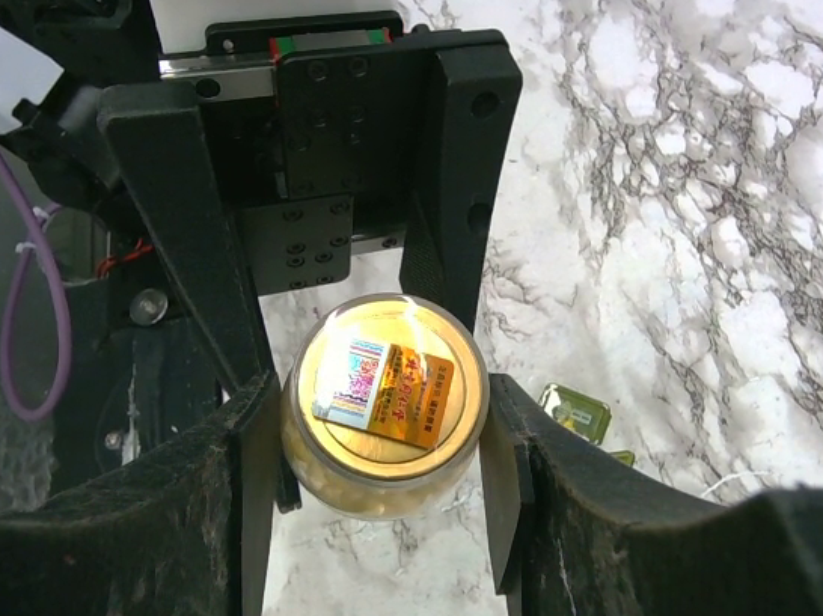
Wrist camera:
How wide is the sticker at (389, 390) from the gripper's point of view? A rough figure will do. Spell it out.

Two centimetres.

